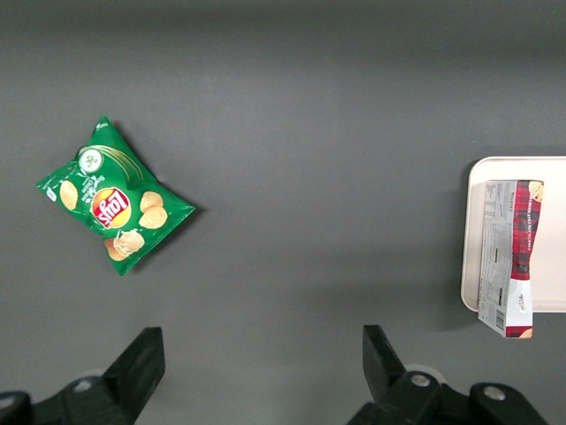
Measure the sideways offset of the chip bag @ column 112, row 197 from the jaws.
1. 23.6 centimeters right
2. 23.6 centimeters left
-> 2.
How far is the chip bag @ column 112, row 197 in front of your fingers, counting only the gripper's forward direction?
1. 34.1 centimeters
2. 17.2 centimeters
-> 1.
